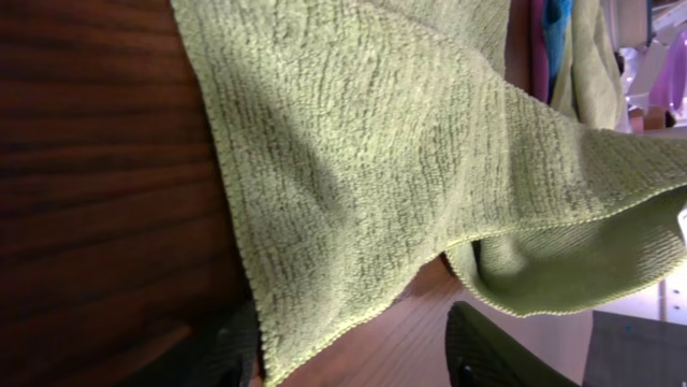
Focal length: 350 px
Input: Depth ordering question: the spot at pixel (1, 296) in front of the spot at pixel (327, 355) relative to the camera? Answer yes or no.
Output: Yes.
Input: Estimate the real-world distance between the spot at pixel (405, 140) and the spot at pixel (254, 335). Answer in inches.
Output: Just about 3.5 in.
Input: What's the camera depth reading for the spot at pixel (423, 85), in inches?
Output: Looks like 5.4 in.
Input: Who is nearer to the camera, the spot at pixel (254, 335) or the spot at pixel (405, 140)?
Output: The spot at pixel (254, 335) is nearer the lens.
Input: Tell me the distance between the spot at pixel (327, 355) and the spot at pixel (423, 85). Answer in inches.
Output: Approximately 4.2 in.
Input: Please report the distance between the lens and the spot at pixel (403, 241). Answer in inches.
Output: Roughly 5.7 in from the viewpoint.
